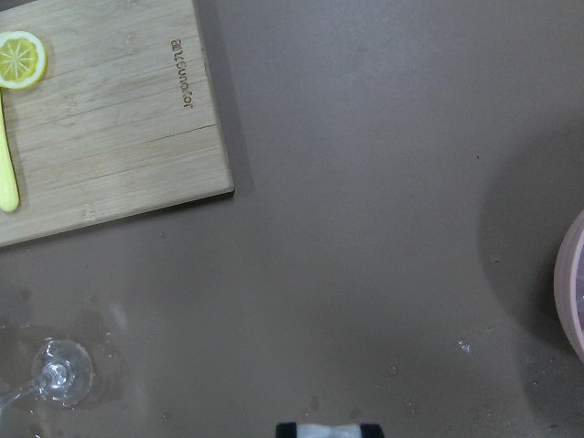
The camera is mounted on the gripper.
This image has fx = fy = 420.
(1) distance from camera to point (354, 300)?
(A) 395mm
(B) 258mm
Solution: (A) 395mm
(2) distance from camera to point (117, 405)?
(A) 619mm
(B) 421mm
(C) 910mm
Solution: (B) 421mm
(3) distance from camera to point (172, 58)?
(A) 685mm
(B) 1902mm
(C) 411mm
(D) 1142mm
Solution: (C) 411mm
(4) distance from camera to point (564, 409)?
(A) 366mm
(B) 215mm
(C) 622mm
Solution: (A) 366mm
